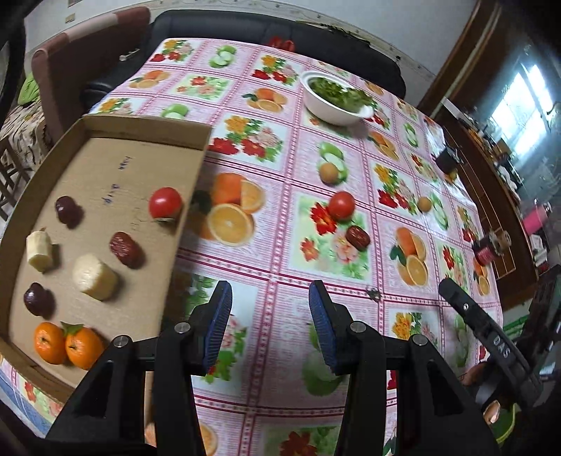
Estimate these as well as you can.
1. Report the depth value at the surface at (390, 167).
13.2 inches.
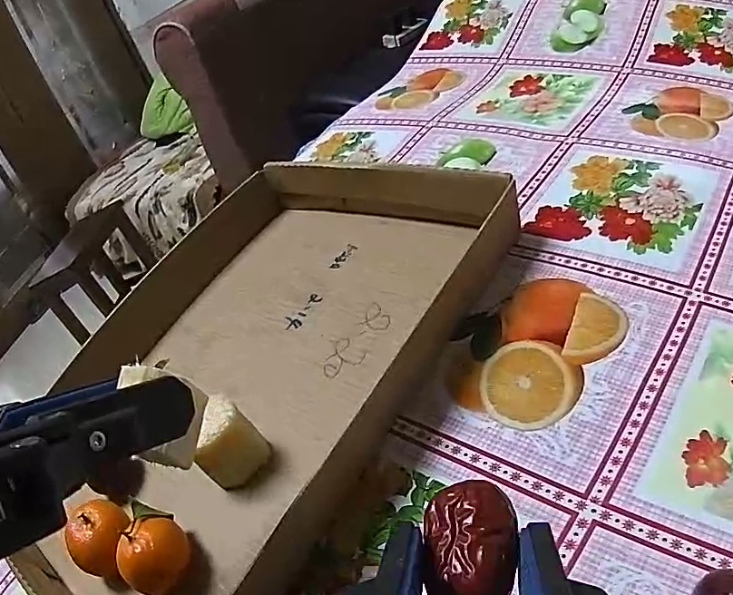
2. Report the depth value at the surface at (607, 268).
10.4 inches.
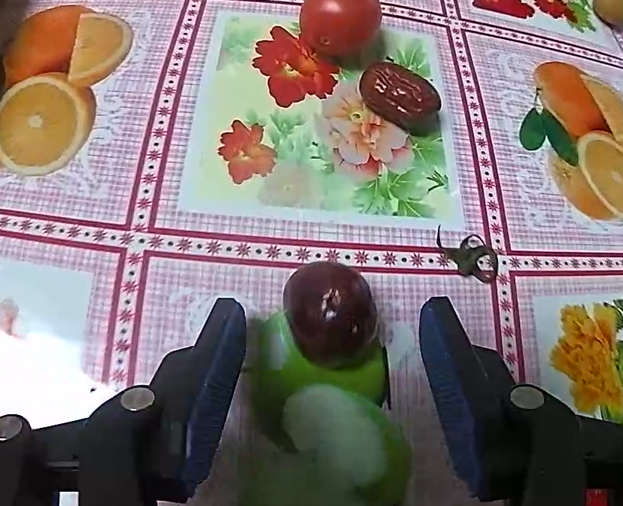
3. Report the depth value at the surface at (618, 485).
2.5 inches.
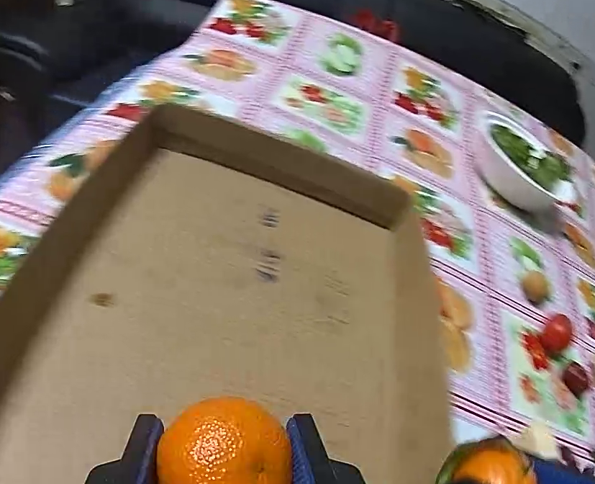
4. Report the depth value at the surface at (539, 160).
18.6 inches.
